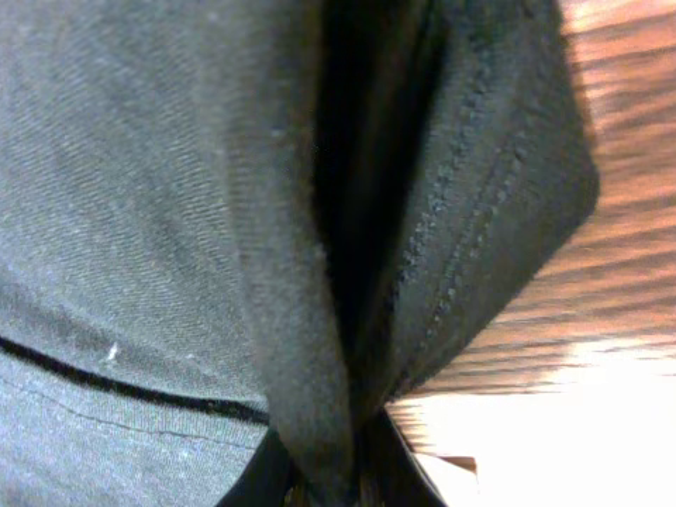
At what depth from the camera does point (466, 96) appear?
0.070 metres

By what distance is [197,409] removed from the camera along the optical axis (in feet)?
0.365

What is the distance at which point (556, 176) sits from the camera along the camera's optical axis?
0.239 feet

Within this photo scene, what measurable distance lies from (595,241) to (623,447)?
4.4cm

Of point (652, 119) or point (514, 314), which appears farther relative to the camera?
point (514, 314)

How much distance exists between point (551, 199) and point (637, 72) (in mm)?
21

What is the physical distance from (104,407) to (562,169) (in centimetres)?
12.3

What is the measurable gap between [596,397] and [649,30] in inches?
2.50

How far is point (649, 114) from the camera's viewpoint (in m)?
0.064

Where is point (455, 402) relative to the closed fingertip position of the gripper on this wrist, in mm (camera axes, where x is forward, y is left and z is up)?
(2, -27, 3)

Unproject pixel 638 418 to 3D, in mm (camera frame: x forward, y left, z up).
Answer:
(86, -56, -31)

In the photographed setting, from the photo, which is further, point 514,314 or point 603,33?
point 514,314

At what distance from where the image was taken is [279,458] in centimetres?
6.5

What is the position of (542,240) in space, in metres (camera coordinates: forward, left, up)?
(0.077, -0.034, 0.002)

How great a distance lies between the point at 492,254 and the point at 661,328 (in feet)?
0.102

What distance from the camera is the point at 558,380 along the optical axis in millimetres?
88

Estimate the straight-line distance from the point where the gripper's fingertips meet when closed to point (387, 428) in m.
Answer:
0.023

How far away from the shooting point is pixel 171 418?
4.50 inches

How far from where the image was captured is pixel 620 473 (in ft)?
0.299

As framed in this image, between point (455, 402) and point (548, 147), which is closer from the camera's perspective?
point (548, 147)

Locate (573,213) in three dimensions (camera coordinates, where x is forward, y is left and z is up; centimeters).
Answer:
(7.5, -3.8, 0.7)

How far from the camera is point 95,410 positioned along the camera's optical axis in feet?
0.405

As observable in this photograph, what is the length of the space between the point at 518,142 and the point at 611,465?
6.8cm
